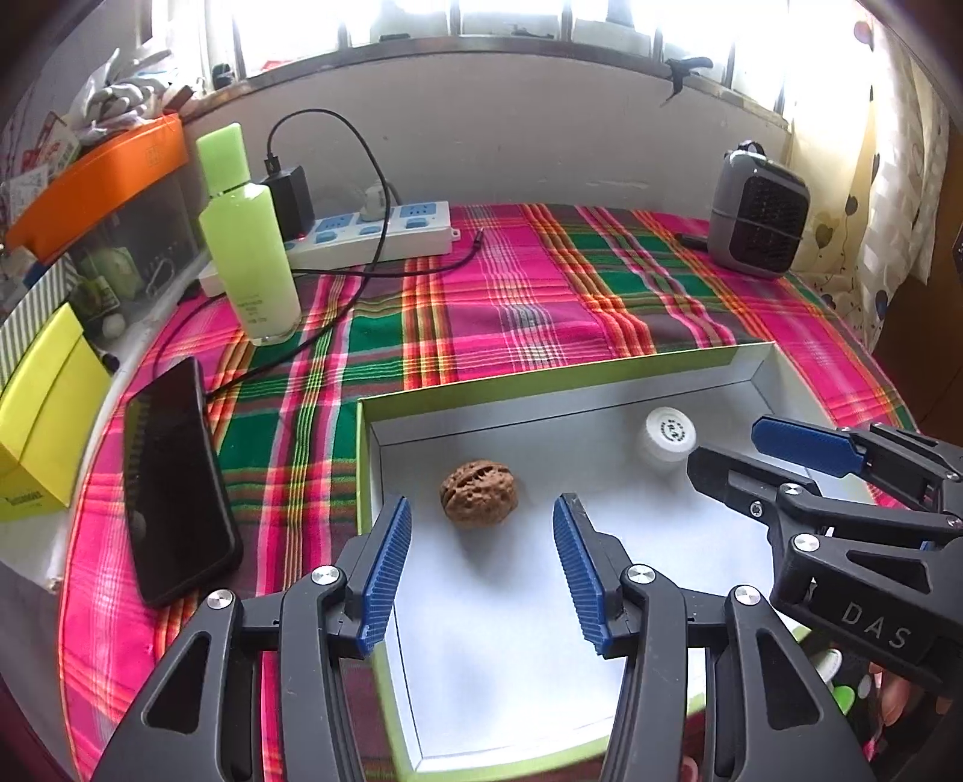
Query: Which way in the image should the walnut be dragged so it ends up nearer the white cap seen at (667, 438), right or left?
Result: right
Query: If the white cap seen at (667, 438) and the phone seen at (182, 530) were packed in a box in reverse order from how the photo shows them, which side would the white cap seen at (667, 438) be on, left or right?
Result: left
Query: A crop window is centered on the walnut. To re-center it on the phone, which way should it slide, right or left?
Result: left
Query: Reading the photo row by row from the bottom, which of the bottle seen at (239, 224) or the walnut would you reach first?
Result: the walnut
